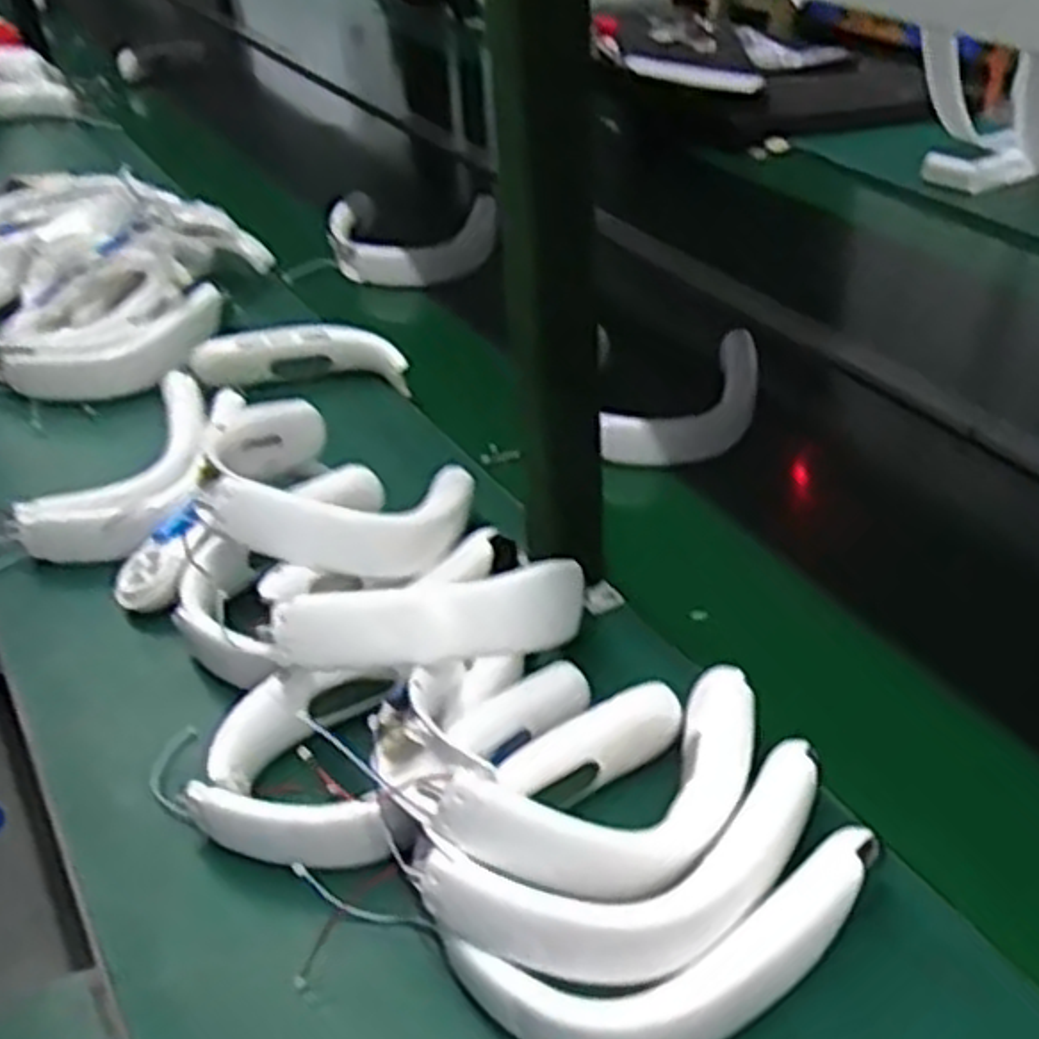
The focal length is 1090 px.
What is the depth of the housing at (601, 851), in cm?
58.0
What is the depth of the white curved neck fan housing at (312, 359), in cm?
104.2
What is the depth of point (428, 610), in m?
0.607
